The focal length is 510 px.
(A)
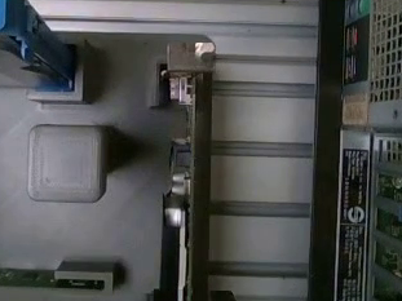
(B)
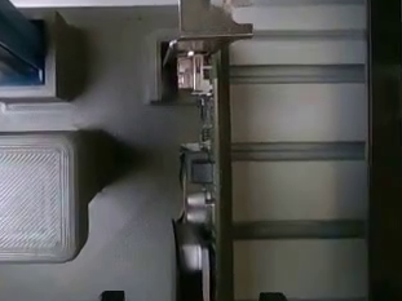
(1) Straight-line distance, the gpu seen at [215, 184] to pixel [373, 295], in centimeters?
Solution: 12.0
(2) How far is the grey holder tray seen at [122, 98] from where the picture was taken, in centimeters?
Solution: 24.8
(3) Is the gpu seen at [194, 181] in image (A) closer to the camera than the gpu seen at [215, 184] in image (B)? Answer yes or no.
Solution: no
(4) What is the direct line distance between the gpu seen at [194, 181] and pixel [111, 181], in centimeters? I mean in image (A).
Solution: 8.4
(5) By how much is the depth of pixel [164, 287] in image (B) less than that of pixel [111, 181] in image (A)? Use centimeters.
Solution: 7.5
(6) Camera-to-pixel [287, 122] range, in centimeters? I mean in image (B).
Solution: 26.0
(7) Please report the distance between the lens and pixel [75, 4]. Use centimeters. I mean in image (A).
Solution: 32.8
